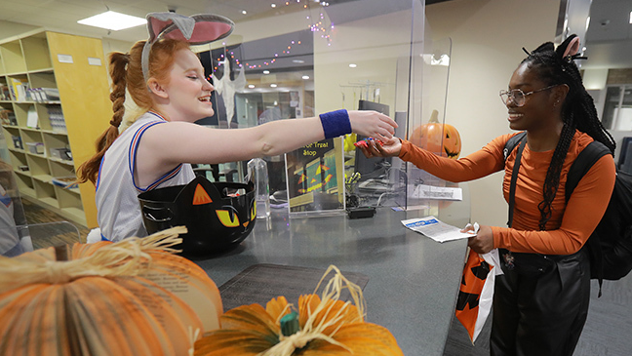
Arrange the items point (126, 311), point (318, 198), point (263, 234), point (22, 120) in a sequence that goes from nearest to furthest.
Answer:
point (126, 311), point (263, 234), point (318, 198), point (22, 120)

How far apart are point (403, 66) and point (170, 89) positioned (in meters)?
1.16

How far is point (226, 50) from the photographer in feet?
4.78

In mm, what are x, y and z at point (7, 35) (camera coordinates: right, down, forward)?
(-4366, -2027, 4523)

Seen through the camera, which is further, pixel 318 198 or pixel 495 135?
pixel 495 135

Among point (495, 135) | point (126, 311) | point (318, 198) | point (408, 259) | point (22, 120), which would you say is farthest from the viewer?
point (22, 120)

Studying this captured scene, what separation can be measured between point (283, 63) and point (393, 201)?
916 mm

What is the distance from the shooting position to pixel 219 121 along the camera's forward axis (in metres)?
1.50

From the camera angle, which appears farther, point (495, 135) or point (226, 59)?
point (495, 135)

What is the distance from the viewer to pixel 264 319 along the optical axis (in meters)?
0.33

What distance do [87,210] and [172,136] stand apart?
13.8 feet

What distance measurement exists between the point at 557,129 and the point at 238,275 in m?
1.15

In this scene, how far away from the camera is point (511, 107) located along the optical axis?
1.06 metres

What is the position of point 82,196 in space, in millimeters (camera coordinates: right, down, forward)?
(-2909, 228, 3957)

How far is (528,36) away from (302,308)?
317 centimetres

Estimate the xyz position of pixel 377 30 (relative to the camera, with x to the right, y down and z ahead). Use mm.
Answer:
(330, -778, 1573)

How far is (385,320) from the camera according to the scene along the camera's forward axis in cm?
66

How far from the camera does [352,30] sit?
5.14ft

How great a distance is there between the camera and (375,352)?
0.31m

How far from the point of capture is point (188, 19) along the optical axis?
2.54 feet

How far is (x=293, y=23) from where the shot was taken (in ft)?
4.75

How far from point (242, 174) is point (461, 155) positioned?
2.52 metres
